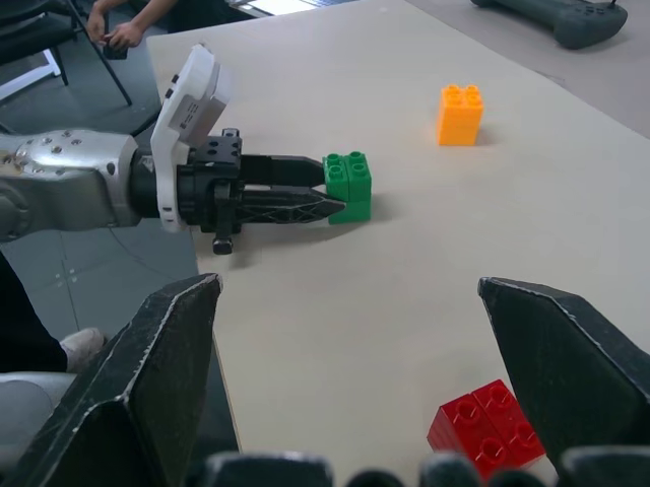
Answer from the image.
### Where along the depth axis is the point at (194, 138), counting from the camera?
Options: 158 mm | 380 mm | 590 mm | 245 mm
245 mm

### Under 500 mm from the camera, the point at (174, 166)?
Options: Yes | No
Yes

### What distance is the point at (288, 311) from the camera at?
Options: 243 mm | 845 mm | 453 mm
243 mm

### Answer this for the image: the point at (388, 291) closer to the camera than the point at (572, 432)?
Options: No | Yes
No

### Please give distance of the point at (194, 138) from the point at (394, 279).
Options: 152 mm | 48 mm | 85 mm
152 mm

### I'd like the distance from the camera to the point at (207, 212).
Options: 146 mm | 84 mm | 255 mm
255 mm

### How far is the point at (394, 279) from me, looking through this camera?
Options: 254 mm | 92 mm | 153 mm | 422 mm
254 mm

